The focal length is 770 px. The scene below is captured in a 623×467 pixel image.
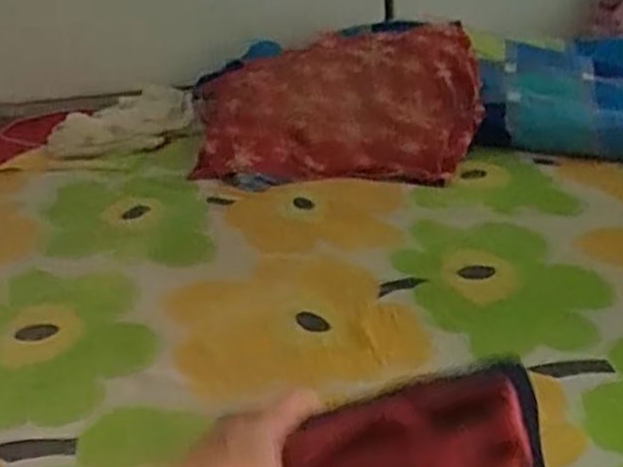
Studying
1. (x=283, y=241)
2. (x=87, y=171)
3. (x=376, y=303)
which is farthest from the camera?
(x=87, y=171)

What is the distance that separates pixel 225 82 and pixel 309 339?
27.73 inches

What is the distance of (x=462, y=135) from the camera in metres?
1.45

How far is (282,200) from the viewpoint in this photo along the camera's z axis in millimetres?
1384

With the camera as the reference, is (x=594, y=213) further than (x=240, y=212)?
No

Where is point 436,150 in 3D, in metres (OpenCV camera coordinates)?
(0.237, -0.158, 1.448)

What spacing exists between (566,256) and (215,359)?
540 mm

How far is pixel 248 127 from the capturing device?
4.788 feet

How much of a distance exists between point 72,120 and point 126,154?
14.8 cm

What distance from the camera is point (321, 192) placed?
1.38 meters

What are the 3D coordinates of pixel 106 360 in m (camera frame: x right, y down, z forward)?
(-0.288, 0.179, 1.080)

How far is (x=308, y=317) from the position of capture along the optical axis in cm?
104.7

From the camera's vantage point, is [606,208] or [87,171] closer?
[606,208]

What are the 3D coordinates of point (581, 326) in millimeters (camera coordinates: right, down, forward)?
(346, 120, 985)

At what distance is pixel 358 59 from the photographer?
1495 mm

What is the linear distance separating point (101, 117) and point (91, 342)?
0.79 metres

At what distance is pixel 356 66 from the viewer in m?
1.49

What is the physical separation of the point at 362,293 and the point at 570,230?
0.36 metres

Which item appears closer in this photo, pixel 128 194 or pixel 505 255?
pixel 505 255

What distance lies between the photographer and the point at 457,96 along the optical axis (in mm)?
1464

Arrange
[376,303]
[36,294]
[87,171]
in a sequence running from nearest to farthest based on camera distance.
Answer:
[376,303], [36,294], [87,171]

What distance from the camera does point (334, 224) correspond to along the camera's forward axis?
1.37m

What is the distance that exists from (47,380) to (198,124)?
75.3 cm
